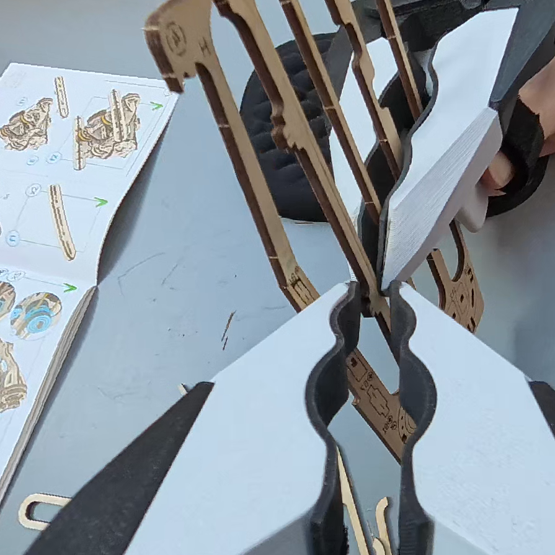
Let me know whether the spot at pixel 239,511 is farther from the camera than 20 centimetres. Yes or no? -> No.
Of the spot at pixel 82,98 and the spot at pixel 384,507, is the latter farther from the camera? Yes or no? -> No.
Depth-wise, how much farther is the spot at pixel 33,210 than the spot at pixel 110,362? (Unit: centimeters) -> 4.8 centimetres.
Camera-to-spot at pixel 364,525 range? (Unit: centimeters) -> 22.3 centimetres.
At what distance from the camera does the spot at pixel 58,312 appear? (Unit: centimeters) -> 31.6 centimetres.
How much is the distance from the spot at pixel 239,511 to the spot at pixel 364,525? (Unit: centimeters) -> 18.1 centimetres.
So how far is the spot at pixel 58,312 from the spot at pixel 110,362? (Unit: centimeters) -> 4.3 centimetres.
